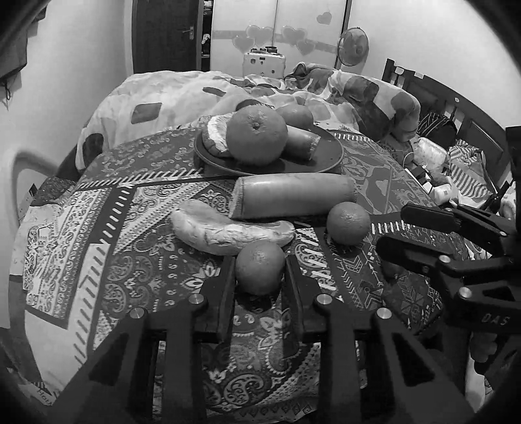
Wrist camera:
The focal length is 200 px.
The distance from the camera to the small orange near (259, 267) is 4.1 inches.
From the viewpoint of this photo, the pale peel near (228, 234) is 5.1 inches away.
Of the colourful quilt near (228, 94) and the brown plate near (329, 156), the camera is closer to the brown plate.
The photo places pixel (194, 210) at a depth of 6.1 inches.
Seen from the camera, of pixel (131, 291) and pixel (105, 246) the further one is pixel (105, 246).
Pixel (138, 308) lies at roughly 2.5 inches from the camera.
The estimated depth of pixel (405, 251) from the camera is 3.8 inches.
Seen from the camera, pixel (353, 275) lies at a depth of 5.3 inches.
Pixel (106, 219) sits 6.2 inches from the camera.
